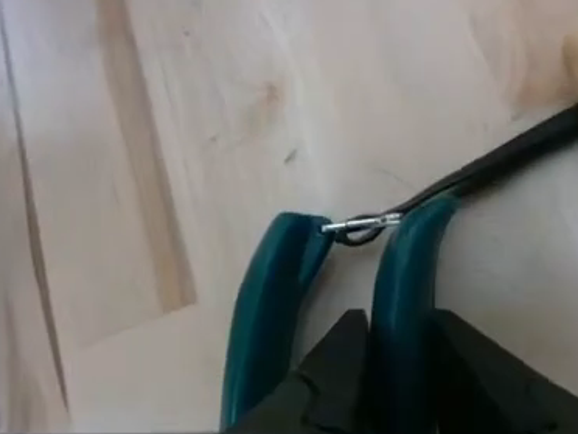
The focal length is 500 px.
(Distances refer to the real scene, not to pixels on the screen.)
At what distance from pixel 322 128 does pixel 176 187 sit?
0.043m

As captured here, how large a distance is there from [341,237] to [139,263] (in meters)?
0.058

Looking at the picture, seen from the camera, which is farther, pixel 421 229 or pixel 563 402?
pixel 421 229

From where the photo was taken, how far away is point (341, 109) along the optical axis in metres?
0.129

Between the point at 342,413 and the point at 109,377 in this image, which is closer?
the point at 342,413

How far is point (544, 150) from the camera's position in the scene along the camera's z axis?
4.25 inches

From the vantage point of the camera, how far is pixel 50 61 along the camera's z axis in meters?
0.167

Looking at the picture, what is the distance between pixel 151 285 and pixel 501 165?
0.094 meters

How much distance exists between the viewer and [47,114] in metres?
0.164

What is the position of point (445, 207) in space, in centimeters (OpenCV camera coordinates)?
(3.3, -0.2, 10.5)

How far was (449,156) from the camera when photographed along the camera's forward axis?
0.116 metres

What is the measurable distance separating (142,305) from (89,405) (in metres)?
0.030

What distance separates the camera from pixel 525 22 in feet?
0.380

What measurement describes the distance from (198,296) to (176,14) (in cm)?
8.2

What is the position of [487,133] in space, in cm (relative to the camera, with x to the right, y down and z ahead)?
(4.6, -2.0, 11.4)

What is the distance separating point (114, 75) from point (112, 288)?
2.46 inches

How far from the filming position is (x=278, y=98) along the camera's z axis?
13.6cm

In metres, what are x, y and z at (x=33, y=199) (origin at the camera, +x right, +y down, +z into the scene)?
(-0.074, -0.005, 0.159)

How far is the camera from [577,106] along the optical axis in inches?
4.12

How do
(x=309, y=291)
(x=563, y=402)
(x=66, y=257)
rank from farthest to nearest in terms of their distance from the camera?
1. (x=66, y=257)
2. (x=309, y=291)
3. (x=563, y=402)

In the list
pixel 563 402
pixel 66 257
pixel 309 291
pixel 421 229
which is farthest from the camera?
pixel 66 257

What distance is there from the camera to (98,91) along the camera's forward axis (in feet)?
0.519

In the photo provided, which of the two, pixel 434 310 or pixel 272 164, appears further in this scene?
pixel 272 164
